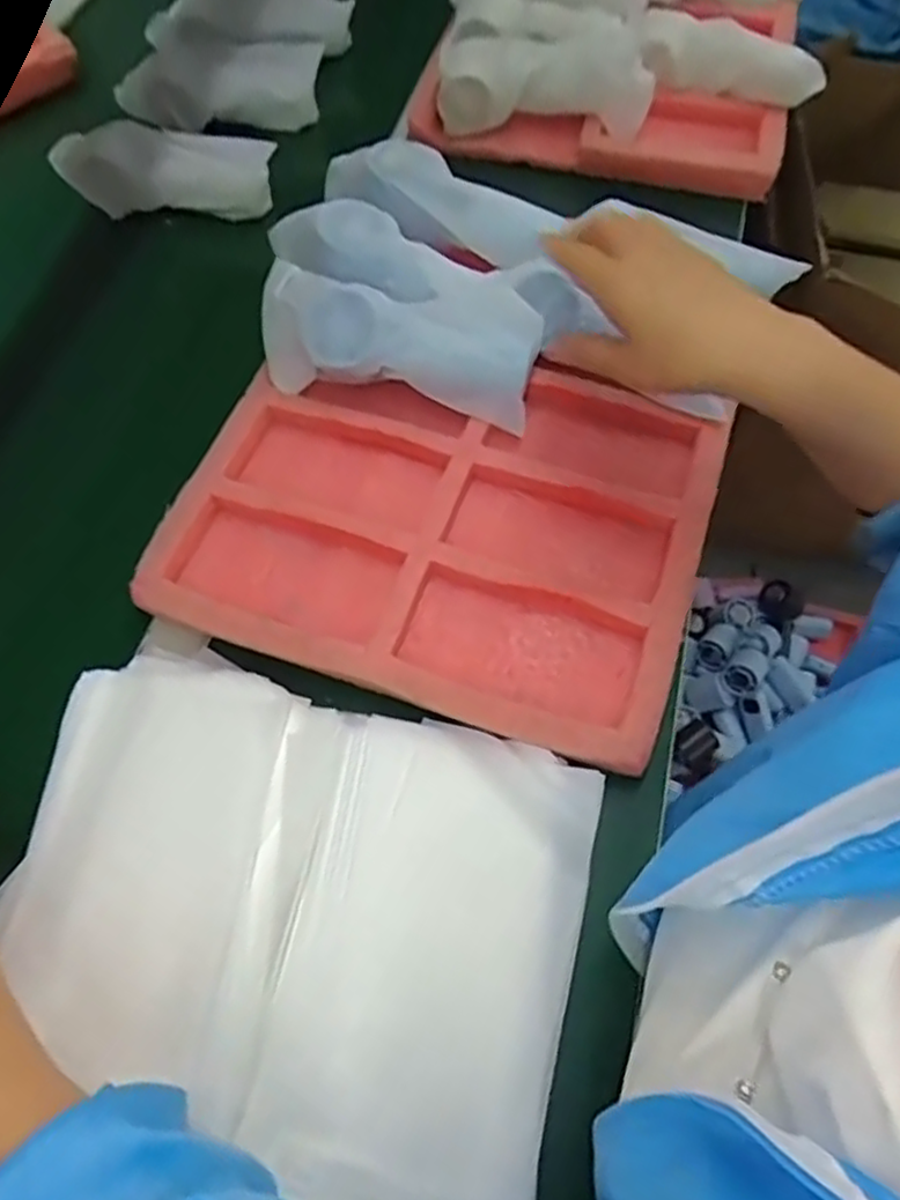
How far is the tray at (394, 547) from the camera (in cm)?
50.5
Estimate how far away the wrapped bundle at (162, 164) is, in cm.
65.8
